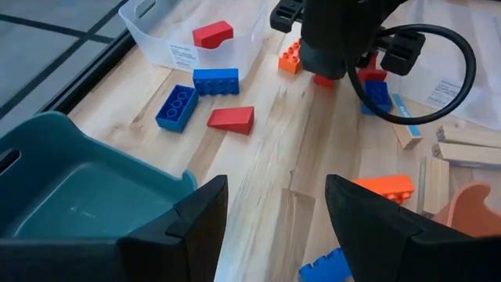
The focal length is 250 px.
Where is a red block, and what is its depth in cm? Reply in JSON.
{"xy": [211, 34], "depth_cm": 39.8}
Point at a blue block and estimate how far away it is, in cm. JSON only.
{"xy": [176, 110], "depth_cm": 33.4}
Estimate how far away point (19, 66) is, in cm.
168.4
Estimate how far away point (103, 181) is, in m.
0.297
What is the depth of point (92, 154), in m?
0.294
